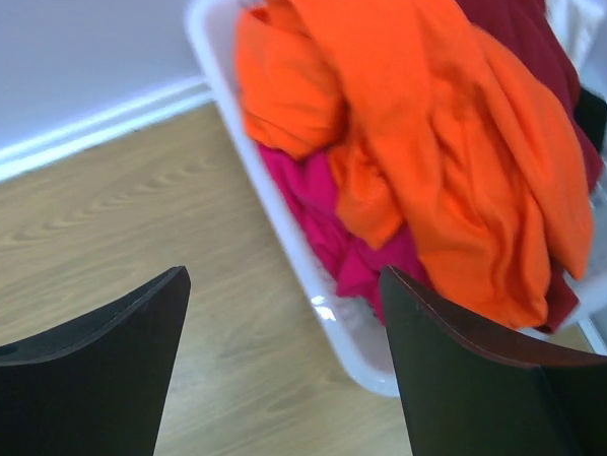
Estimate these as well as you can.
What's the spatial distance between the point at (218,155) and the point at (307,282)? Give it in centimeters. -> 19.6 cm
What's the spatial distance between the point at (48,13) and the point at (383,145)? Give it in centimeters. -> 28.3 cm
What's the spatial distance between the point at (487,17) and the point at (145,21)? Give it in centimeters. -> 27.6 cm
